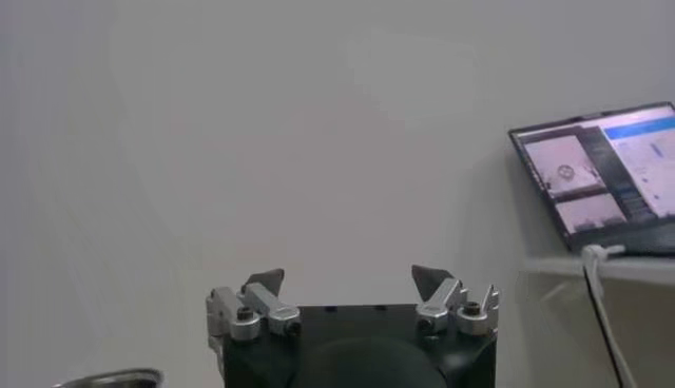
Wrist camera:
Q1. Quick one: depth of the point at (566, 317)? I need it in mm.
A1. approx. 641 millimeters

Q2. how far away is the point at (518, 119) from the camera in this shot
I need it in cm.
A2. approx. 71.8 centimeters

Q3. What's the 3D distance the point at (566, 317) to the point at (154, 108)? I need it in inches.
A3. approx. 34.4 inches

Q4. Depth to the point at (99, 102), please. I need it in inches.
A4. approx. 25.9 inches

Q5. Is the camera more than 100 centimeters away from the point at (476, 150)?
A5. nope

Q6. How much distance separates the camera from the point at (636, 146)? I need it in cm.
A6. approx. 65.7 centimeters

